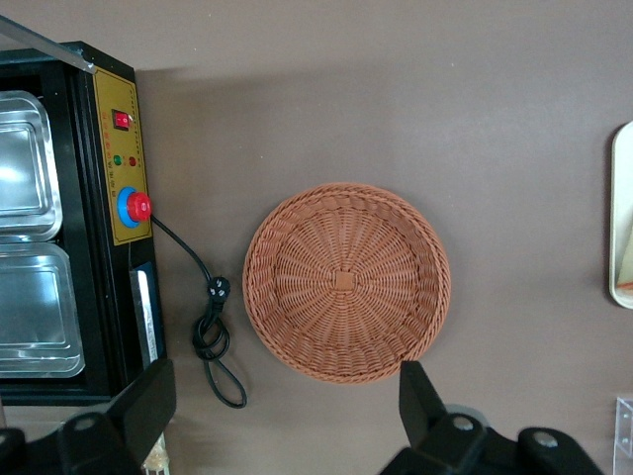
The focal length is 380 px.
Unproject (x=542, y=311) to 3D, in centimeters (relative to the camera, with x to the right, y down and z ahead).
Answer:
(33.5, 10.3, 57.2)

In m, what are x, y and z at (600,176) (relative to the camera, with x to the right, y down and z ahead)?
(0.395, -0.093, 0.534)

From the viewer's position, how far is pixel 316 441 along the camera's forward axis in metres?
0.644

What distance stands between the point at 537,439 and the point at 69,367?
2.039 ft

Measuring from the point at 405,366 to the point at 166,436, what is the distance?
2.230ft

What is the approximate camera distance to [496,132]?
0.539 metres

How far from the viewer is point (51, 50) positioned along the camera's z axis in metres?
0.404

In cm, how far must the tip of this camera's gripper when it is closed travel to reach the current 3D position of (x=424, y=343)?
41.9

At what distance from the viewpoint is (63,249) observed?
52.3cm

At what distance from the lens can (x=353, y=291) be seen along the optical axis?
578 mm

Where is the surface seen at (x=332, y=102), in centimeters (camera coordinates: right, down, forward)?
(2.0, -20.3, 55.5)

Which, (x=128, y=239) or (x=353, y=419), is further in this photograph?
(x=353, y=419)

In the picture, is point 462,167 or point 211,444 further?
point 211,444

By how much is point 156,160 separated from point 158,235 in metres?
0.117

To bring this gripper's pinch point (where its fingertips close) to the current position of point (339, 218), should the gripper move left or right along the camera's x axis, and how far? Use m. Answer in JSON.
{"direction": "right", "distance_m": 0.042}

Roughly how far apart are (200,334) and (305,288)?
18.9 centimetres

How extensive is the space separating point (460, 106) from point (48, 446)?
0.570m

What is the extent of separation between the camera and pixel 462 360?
1.954 ft

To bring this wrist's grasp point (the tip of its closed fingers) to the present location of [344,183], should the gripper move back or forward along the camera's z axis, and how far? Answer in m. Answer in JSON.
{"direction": "forward", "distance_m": 0.351}

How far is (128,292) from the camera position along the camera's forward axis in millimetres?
534

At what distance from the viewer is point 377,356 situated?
57.1 centimetres

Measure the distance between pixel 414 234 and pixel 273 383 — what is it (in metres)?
0.338

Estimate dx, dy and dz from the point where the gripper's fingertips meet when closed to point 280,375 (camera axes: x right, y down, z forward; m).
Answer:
(-0.052, 0.166, 0.467)

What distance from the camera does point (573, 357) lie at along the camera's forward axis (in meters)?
0.578

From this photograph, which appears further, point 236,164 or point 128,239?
point 236,164
